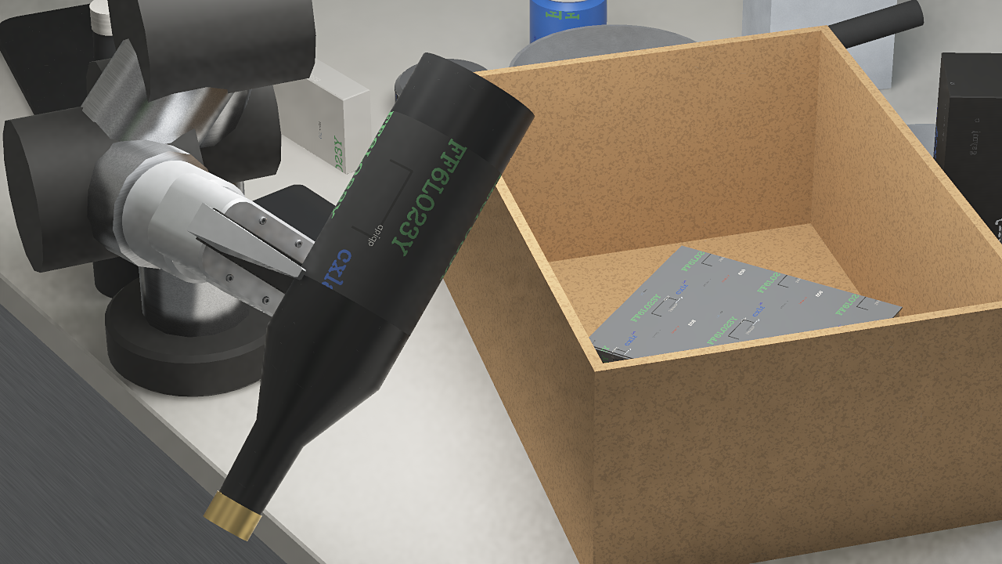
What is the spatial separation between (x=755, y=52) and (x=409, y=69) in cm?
36.2

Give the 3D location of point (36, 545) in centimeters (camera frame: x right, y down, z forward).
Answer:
(-50.7, 28.8, 323.6)

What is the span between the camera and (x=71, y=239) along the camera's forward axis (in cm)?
189.4

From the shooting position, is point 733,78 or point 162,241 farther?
point 733,78

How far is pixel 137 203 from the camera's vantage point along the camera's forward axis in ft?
6.083

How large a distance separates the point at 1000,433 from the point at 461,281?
0.439m

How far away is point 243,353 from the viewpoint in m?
2.096

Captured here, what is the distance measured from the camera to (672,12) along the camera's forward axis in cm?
261.1

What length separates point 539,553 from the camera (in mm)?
1947

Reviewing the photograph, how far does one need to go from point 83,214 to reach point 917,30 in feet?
3.117

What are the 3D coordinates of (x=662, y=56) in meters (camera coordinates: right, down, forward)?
(0.119, -0.166, 2.183)

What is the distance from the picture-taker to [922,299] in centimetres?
208.3

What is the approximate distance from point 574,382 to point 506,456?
0.178 metres

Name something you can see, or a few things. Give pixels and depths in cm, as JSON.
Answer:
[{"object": "bottle", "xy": [373, 270], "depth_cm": 171.0}]

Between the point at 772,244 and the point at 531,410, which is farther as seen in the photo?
the point at 772,244

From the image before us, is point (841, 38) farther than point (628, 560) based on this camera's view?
Yes

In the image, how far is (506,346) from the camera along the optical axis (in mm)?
2058

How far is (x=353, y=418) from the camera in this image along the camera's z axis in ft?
6.826
